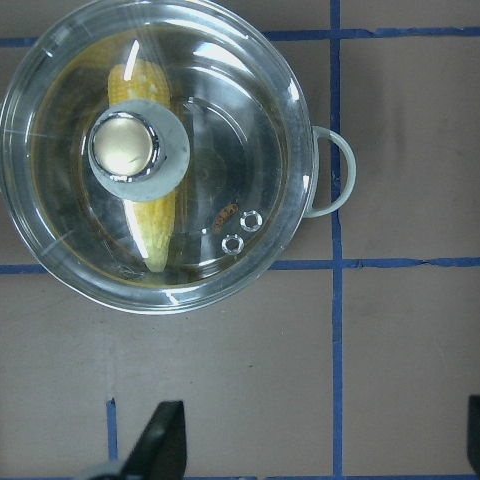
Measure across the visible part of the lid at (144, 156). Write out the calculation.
Real size ≈ 24.2 cm
Edge pixels: (0, 156), (312, 156)
Size in the image = 312 - 0 = 312 px
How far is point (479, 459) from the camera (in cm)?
13.6
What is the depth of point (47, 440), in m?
0.507
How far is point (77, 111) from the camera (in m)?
0.405
